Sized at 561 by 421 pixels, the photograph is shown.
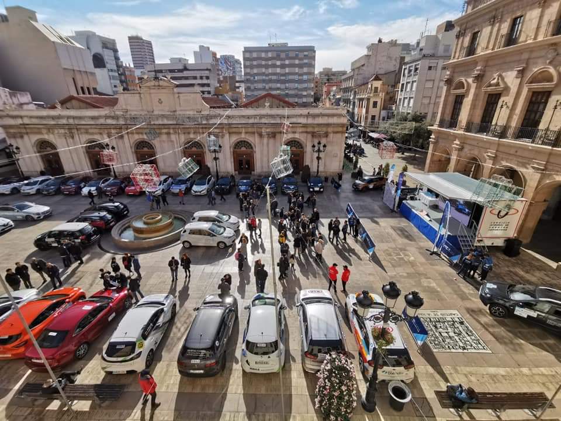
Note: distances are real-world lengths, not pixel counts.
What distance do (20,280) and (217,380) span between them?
39.5 feet

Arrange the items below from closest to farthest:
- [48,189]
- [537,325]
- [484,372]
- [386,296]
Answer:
[386,296] < [484,372] < [537,325] < [48,189]

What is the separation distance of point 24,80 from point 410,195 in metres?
55.4

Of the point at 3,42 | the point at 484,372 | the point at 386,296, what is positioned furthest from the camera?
the point at 3,42

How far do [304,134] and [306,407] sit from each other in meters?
23.5

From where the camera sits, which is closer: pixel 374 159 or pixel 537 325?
pixel 537 325

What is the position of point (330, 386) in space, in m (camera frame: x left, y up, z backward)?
(-1.21, -4.27, -6.27)

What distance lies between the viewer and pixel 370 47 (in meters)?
63.4

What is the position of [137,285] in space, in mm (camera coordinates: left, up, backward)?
(6271, -3282, -11273)

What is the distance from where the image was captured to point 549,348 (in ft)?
30.4

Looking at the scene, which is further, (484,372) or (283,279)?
(283,279)

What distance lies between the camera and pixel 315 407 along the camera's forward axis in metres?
7.15

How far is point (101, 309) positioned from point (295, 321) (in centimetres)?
741

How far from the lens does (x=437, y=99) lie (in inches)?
1727

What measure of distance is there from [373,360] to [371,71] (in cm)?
7130

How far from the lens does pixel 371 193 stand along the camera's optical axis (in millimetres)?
24312

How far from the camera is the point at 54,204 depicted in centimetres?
2209

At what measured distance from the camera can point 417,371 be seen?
329 inches

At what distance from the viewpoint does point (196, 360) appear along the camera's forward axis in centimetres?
775

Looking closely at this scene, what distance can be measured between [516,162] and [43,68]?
5729 cm

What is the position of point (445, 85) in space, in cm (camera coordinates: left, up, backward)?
(-1401, 1063, -2197)

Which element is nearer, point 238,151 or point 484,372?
point 484,372

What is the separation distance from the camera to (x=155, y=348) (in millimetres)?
8961
